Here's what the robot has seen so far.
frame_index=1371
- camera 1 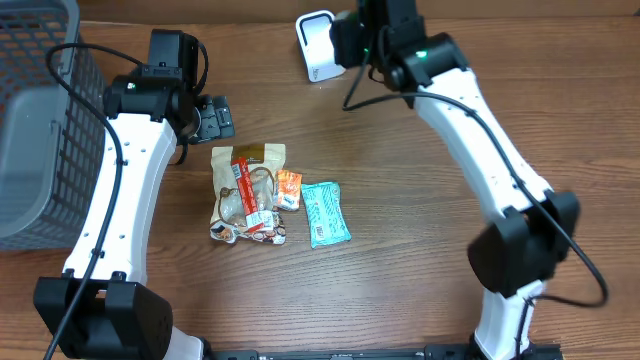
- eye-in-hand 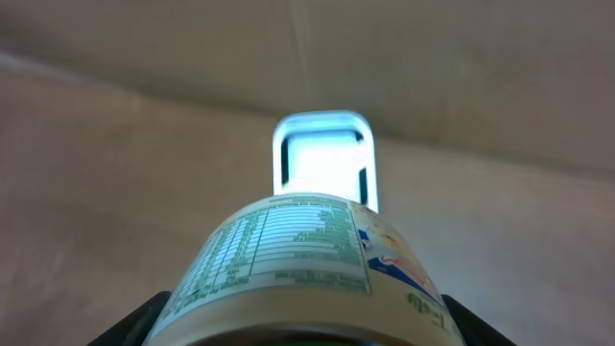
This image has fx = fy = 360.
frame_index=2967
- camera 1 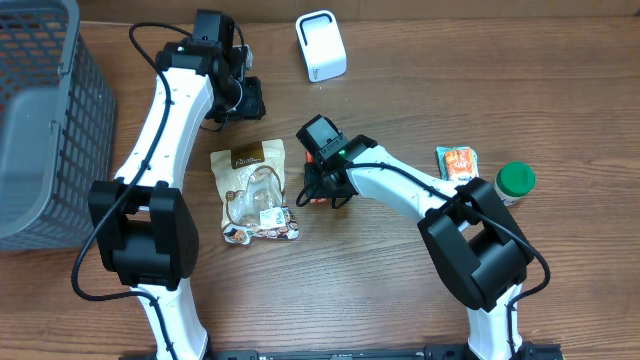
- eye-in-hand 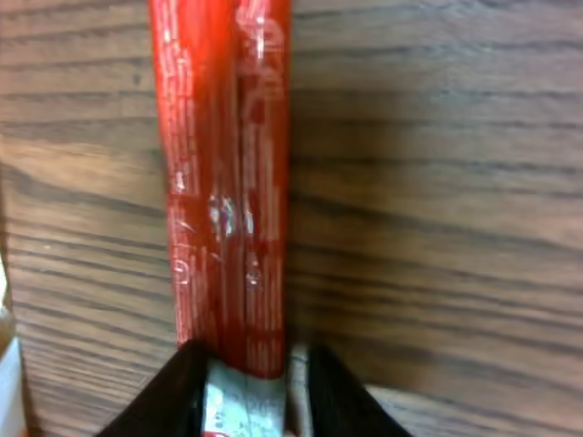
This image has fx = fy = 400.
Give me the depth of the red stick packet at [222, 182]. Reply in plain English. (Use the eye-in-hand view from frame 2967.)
Seen from the camera, the red stick packet at [222, 182] lies at a depth of 8.1 cm.
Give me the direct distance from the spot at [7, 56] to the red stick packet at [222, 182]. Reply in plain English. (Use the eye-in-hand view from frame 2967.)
The spot at [7, 56] and the red stick packet at [222, 182] sit about 6.6 cm from each other.
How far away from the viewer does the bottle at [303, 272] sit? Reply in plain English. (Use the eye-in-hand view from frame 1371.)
Relative to the camera, the bottle at [303, 272] sits at a depth of 6.9 cm.
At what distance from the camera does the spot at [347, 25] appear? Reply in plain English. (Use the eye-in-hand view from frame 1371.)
The spot at [347, 25] sits 30.1 cm from the camera.
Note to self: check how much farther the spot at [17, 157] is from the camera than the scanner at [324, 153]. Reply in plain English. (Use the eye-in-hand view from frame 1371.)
With the scanner at [324, 153] set to zero depth, the spot at [17, 157] sits at 15.1 cm.
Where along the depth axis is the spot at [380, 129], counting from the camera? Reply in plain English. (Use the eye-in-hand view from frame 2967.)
The z-distance from the camera to the spot at [380, 129] is 8.4 cm.
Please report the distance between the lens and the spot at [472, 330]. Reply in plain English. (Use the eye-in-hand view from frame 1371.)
From the lens, the spot at [472, 330] is about 7.1 cm away.
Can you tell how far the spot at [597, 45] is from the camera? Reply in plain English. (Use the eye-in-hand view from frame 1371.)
The depth at the spot at [597, 45] is 25.1 cm.
